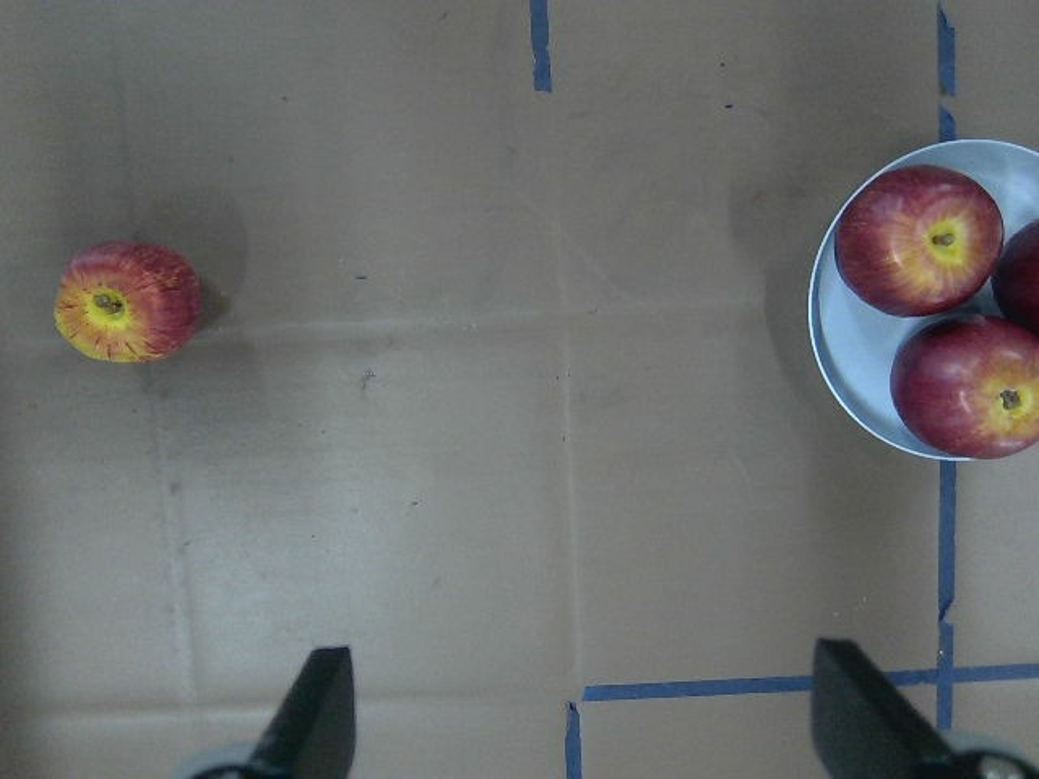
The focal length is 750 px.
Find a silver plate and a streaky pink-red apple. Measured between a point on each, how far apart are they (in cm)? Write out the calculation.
Silver plate: pixel (856, 340), depth ~ 44.4 cm
Streaky pink-red apple: pixel (918, 244), depth ~ 37.5 cm
Difference across the image ~ 4.3 cm
Depth difference = 44.4 - 37.5 = 6.9 cm
Distance = sqrt(difference across the image**2 + depth difference**2) = sqrt(4.3**2 + 6.9**2) = 8.1 cm
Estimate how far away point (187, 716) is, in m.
0.482
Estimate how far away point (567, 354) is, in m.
0.454
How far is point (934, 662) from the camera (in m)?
0.475
